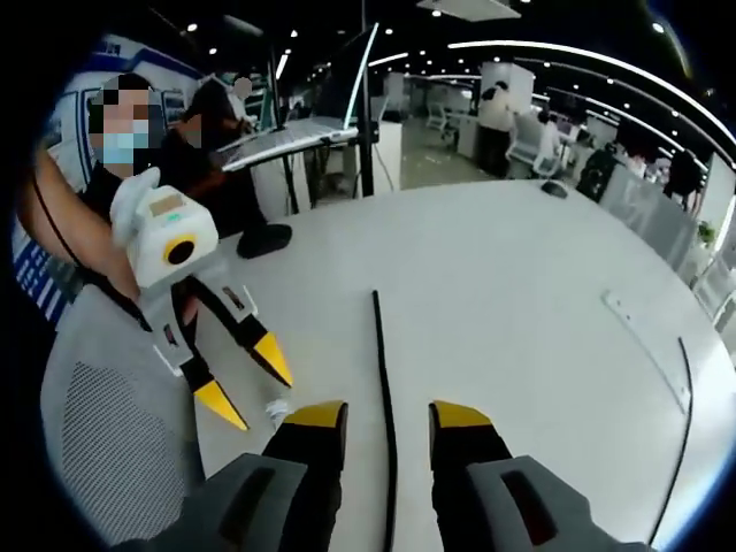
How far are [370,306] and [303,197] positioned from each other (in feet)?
5.27

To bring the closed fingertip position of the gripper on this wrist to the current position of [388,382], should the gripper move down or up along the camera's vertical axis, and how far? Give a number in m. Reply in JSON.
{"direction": "down", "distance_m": 0.029}

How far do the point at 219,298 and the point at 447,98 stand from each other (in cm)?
541.0

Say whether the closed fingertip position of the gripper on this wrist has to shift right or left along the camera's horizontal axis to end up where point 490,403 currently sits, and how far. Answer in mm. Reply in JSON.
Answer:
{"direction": "right", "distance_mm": 101}

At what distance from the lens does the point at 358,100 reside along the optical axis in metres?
0.45

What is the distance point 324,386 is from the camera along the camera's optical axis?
0.21 metres

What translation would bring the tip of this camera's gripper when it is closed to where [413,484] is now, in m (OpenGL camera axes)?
(0.023, -0.098, -0.020)

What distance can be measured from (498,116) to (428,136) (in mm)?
1982

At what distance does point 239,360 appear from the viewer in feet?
0.75

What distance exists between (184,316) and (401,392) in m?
0.21

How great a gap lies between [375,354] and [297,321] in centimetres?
10.0

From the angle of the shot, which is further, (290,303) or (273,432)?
(290,303)

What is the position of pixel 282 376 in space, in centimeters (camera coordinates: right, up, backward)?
(-8.1, -7.6, -18.2)

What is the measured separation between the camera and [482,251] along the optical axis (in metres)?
0.36

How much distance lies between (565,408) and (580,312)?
6.37 inches

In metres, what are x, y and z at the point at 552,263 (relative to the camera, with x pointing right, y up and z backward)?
(0.299, 0.038, -0.342)

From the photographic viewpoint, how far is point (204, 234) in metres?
0.13

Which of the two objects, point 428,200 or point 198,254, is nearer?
point 198,254

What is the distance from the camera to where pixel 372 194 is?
0.64m

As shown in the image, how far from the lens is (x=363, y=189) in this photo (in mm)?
632

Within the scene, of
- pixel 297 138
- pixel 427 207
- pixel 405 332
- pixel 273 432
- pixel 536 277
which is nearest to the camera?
pixel 273 432

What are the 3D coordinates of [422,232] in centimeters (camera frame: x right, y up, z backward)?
(7.3, 8.9, -40.0)

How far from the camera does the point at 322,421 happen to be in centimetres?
8.5

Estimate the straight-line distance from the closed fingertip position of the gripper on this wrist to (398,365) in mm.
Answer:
106

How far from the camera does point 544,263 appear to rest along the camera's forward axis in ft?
1.12

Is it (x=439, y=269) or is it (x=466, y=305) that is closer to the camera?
(x=466, y=305)

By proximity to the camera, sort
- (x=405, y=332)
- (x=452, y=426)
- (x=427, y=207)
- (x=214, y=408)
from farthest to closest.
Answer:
(x=427, y=207), (x=405, y=332), (x=214, y=408), (x=452, y=426)
